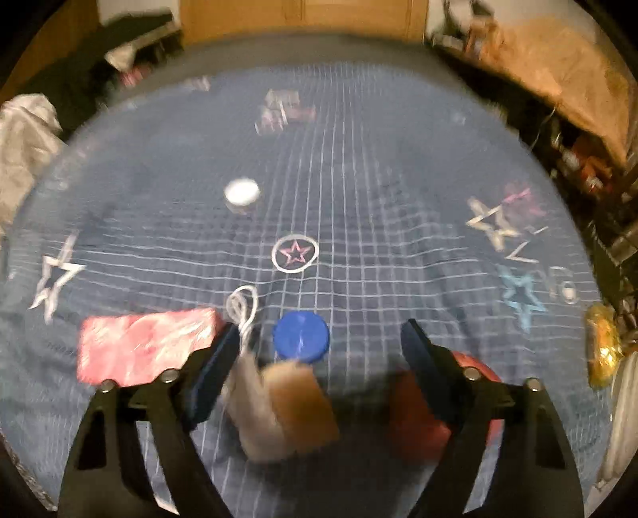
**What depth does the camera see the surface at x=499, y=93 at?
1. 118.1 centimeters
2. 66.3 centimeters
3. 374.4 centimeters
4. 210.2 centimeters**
2

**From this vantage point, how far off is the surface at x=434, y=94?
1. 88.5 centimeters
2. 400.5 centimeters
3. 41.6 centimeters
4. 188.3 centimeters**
3

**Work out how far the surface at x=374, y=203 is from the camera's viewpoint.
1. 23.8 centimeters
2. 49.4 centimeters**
1

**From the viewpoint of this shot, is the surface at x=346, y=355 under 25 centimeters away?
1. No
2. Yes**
2

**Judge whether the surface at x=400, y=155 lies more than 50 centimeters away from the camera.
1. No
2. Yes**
1

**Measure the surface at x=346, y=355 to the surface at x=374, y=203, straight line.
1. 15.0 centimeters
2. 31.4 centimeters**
1

